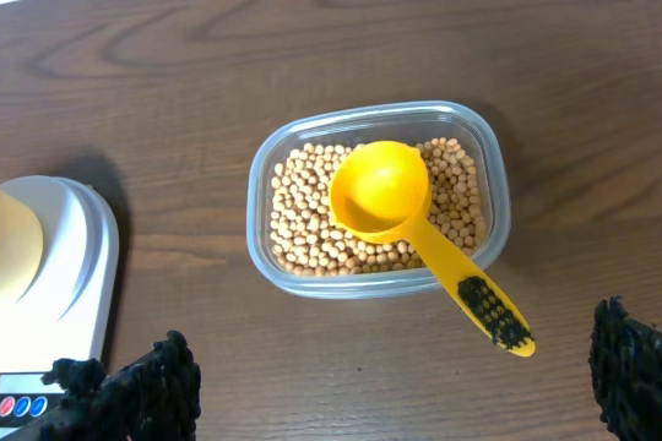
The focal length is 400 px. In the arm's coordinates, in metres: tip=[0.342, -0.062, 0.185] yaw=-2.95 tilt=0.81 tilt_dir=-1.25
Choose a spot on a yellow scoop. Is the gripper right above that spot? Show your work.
Yellow scoop: at (380, 188)
Where the gripper would land: (418, 370)
Offset right in the image ~ -0.019 m
Offset up in the image ~ 0.115 m
Image right, in the arm's axes = (cos(yaw), sin(yaw)) = (cos(-2.95), sin(-2.95)) = (-0.982, -0.190)
Image up, in the arm's axes = (-sin(yaw), cos(yaw)) = (0.190, -0.982)
Move = offset right * image right + offset up * image up = -0.019 * (-0.982, -0.190) + 0.115 * (0.190, -0.982) = (0.041, -0.109) m
Target = tip + move = (0.342, -0.062) + (0.041, -0.109) = (0.383, -0.171) m
Distance to move = sqrt(0.041**2 + (-0.109)**2) = 0.116 m
Lined up (within 0.02 m)? 0.116 >= 0.02, so no
